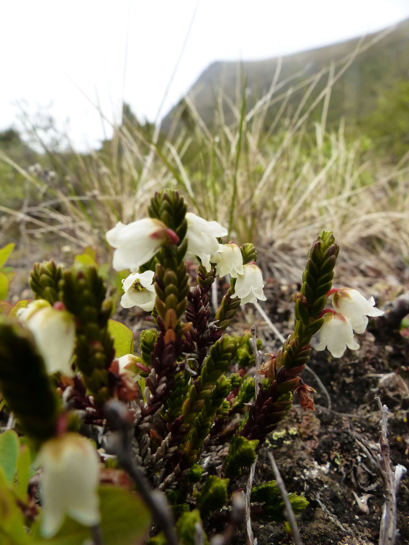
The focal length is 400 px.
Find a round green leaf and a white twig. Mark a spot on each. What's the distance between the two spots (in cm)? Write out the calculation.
Round green leaf: at (121, 338), depth ≈ 5.4 cm
White twig: at (269, 322), depth ≈ 9.0 cm
Offset in the image plane ≈ 2.6 cm
Depth offset = 9.0 − 5.4 = 3.6 cm
Distance = √(offset in the image plane² + depth offset²) = √(2.6² + 3.6²) = 4.4 cm
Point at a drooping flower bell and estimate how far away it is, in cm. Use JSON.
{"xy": [69, 482], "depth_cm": 2.6}
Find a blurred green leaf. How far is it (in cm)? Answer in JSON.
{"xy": [23, 472], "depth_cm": 3.4}
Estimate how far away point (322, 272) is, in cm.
4.2
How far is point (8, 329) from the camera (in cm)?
2.6
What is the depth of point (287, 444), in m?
0.07
